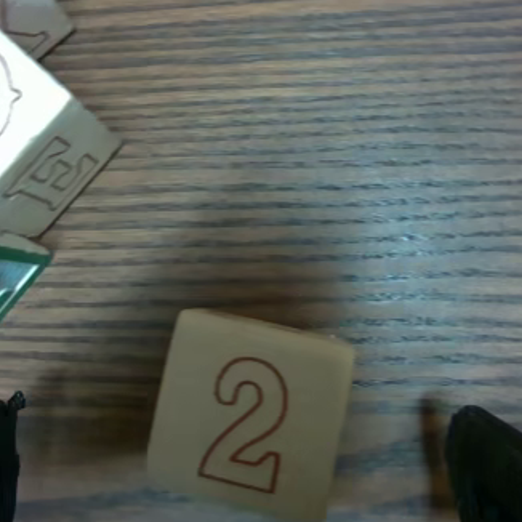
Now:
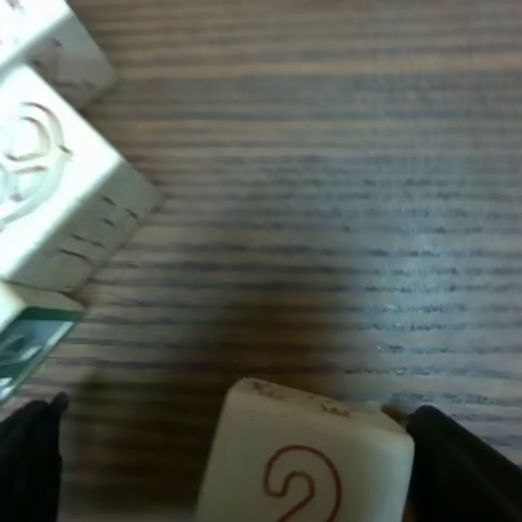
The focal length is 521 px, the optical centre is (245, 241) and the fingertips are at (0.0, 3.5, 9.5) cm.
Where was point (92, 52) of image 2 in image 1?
out of view
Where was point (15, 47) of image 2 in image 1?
out of view
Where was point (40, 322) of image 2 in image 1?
[4, 262]
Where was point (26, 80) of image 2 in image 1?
out of view
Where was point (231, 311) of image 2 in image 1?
[190, 248]
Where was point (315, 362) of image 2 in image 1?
[272, 294]
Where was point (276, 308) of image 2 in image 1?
[232, 243]
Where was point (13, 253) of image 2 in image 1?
out of view
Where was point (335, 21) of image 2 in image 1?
out of view
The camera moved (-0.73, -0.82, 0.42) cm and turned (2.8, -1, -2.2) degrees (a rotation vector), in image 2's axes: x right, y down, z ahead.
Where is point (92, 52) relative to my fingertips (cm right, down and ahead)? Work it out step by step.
Match in image 1: out of view, so can't triangulate
Estimated depth: about 11.3 cm
Right of the camera = (x - centre x) * depth / focal length = (92 - 245) * 11.3 / 521 = -3.3 cm
Down from the camera = (y - centre y) * depth / focal length = (52 - 241) * 11.3 / 521 = -4.1 cm
From the fingertips = (right, down, depth) - fingertips = (-3.3, -4.1, 11.3) - (0.0, 3.5, 9.5) = (-3.3, -7.6, 1.8) cm
Would the fingertips close on that exact spot? no
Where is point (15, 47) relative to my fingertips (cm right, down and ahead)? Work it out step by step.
Match in image 1: out of view, so can't triangulate
Estimated depth: about 9.9 cm
Right of the camera = (x - centre x) * depth / focal length = (15 - 245) * 9.9 / 521 = -4.4 cm
Down from the camera = (y - centre y) * depth / focal length = (47 - 241) * 9.9 / 521 = -3.7 cm
From the fingertips = (right, down, depth) - fingertips = (-4.4, -3.7, 9.9) - (0.0, 3.5, 9.5) = (-4.4, -7.2, 0.4) cm
Would the fingertips close on that exact spot? no
